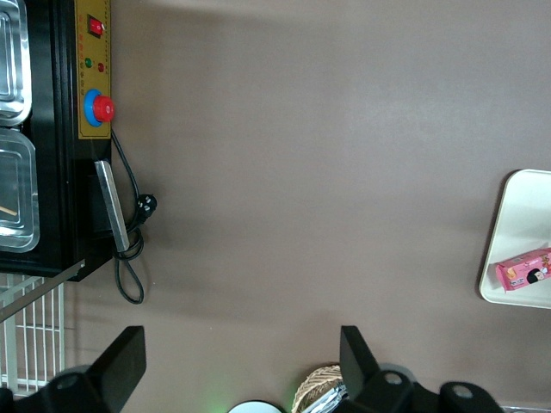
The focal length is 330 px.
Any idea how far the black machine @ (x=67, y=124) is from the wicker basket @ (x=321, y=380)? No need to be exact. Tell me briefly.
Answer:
62 cm
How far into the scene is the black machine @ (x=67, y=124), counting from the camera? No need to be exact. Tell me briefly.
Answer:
The depth is 46 cm.
